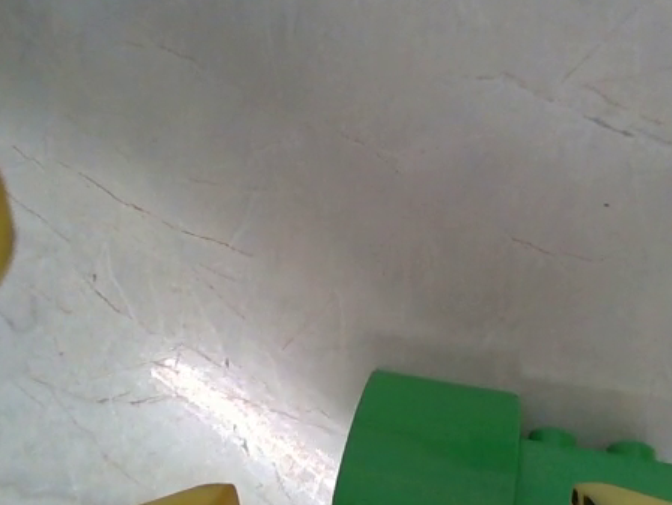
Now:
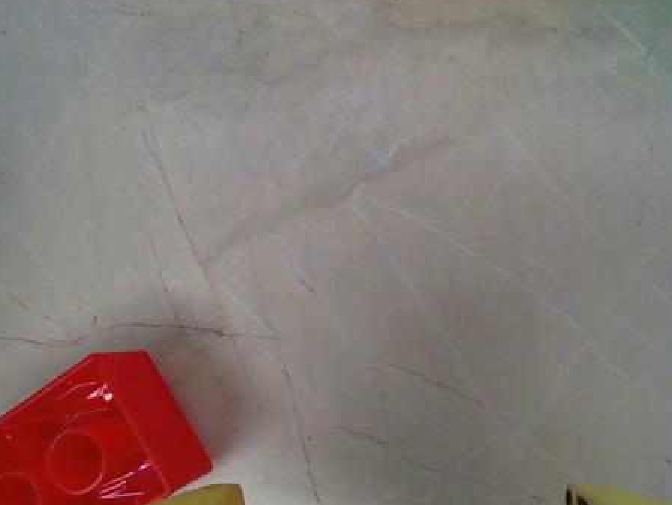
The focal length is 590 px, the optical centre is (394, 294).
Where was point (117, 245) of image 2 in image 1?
out of view
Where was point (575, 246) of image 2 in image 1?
out of view
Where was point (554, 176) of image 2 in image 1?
out of view
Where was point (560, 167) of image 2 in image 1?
out of view
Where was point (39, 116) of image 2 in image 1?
out of view
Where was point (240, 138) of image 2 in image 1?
out of view
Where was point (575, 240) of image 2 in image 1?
out of view
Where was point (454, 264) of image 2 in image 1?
out of view
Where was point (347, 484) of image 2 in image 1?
out of view
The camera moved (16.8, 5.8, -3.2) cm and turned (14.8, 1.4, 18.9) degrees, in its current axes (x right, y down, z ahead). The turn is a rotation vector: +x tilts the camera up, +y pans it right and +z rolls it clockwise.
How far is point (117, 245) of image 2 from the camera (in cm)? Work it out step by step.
Match in image 1: out of view, so can't triangulate
Depth by eye ~ 14.1 cm
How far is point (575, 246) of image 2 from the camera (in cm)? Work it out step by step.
Match in image 1: out of view, so can't triangulate
Depth by eye ~ 12.9 cm
